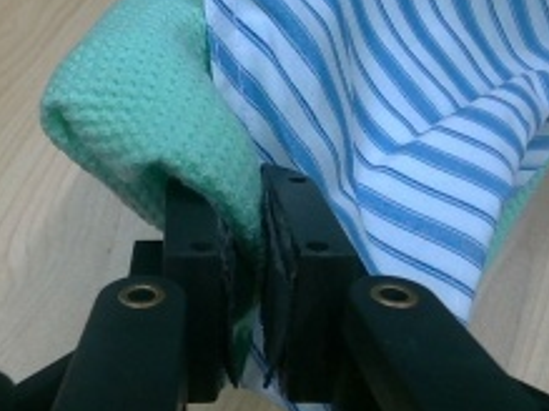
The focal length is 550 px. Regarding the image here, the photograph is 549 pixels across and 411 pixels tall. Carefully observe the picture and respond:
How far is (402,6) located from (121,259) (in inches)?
4.78

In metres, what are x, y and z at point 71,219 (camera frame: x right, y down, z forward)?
(-0.076, 0.005, 0.197)

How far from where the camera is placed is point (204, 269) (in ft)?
0.26

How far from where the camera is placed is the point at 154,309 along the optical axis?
68 millimetres

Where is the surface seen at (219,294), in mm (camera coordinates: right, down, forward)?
(-8, 13, 80)

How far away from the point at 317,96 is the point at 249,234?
0.03 m

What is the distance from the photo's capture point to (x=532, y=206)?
0.21 m

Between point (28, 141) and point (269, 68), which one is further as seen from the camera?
point (28, 141)

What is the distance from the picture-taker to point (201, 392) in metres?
0.08

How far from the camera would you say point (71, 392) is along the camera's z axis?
5.5 cm

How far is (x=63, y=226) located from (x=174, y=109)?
12.4cm

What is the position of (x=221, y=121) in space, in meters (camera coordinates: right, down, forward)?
(-0.010, -0.015, 0.096)

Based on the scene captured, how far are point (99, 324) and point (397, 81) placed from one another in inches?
3.76

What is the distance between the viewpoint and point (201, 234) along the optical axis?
0.08m

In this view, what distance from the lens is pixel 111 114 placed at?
89 mm

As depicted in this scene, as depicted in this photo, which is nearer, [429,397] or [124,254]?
[429,397]

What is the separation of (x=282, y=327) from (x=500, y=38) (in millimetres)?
102

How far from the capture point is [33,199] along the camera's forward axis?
0.20 m

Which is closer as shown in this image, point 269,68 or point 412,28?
point 269,68

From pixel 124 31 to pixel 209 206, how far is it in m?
0.04

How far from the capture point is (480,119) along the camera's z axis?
136mm

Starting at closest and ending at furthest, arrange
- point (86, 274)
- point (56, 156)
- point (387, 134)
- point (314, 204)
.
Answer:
point (314, 204), point (387, 134), point (86, 274), point (56, 156)

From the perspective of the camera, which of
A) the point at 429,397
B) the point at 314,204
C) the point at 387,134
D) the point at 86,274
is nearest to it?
the point at 429,397
